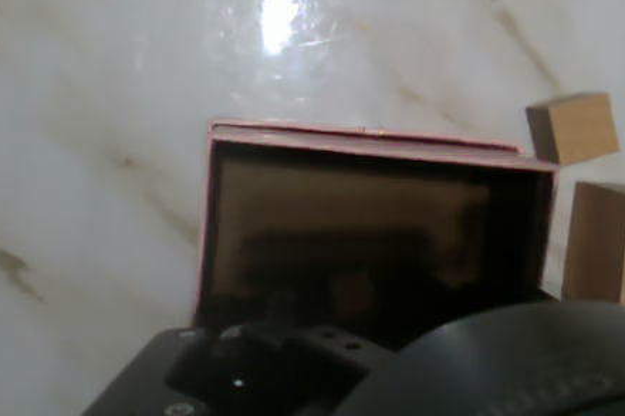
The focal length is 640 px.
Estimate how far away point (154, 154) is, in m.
0.338
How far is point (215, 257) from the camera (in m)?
0.338
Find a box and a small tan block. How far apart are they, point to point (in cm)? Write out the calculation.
Box: at (377, 226), depth ≈ 33.5 cm
Small tan block: at (573, 124), depth ≈ 31.4 cm
Gap across the image ≈ 10.6 cm
Depth gap = 33.5 - 31.4 = 2.1 cm
Distance = √(gap across the image² + depth gap²) = √(10.6² + 2.1²) = 10.8 cm
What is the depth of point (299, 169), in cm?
33.3
